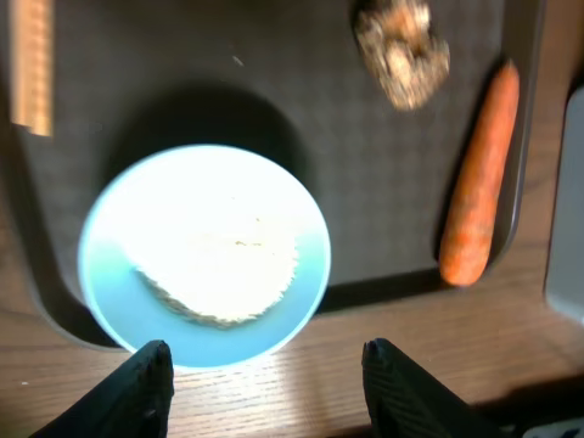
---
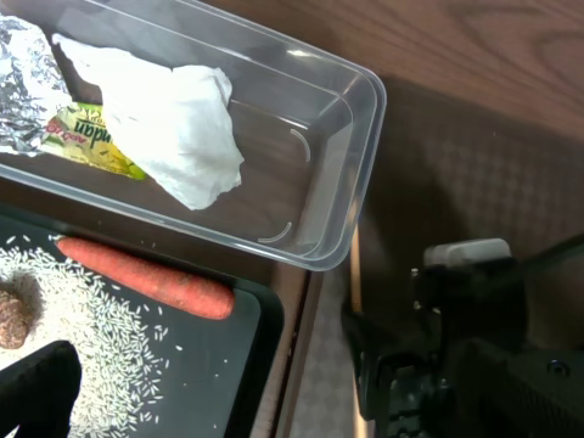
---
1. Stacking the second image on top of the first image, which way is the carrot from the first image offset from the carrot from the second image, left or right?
right
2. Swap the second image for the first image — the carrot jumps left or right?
right
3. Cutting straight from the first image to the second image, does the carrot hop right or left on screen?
left
